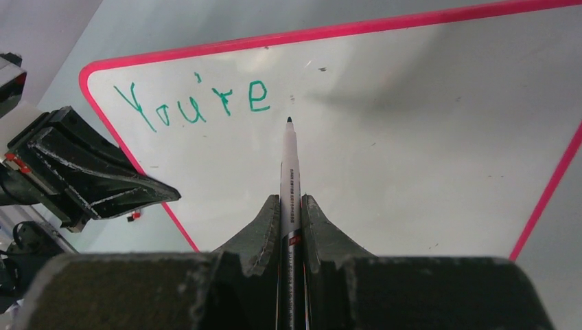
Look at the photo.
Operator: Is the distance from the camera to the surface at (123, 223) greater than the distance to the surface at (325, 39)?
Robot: Yep
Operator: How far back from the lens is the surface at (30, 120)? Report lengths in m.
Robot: Approximately 0.249 m
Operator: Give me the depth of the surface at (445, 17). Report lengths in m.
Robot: Approximately 0.168 m
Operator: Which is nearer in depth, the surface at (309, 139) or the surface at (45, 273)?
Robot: The surface at (45, 273)
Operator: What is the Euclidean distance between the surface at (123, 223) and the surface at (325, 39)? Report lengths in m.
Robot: Approximately 0.436 m
